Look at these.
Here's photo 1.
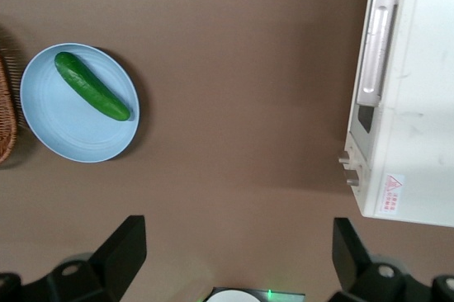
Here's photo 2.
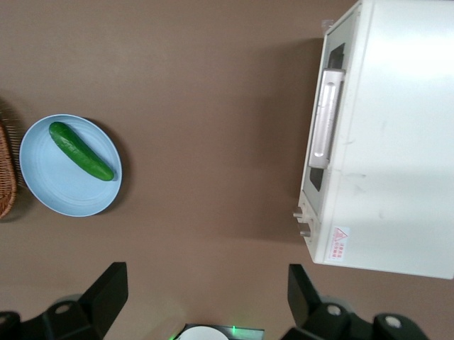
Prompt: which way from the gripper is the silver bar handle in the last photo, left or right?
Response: right

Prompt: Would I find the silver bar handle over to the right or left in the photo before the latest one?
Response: right

